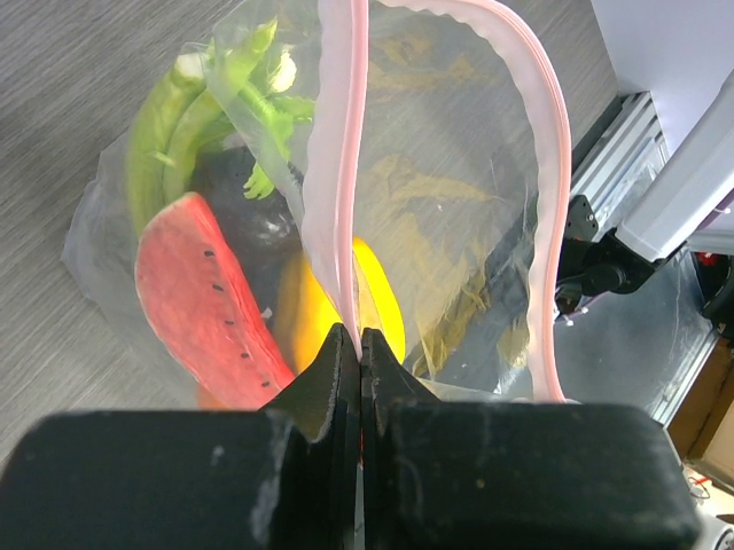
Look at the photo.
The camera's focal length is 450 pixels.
<question>How far is the surface at [663, 47] from where the picture was taken?
Options: 23.9 inches | 37.7 inches | 15.2 inches | 9.6 inches</question>
<answer>23.9 inches</answer>
<question>In this image, which is closer: the surface at [477, 280] or the surface at [619, 465]?
Options: the surface at [477, 280] | the surface at [619, 465]</question>
<answer>the surface at [619, 465]</answer>
<question>I want to know how far the surface at [440, 380] is from the camera.
Options: 14.3 inches | 30.3 inches | 20.8 inches</question>
<answer>20.8 inches</answer>
<question>Say the depth of the surface at [4, 353].
Options: 12.3 inches | 2.6 inches | 5.7 inches</question>
<answer>12.3 inches</answer>
<question>camera distance: the surface at [699, 34] less than the surface at [31, 48]?
Options: No | Yes</question>
<answer>No</answer>
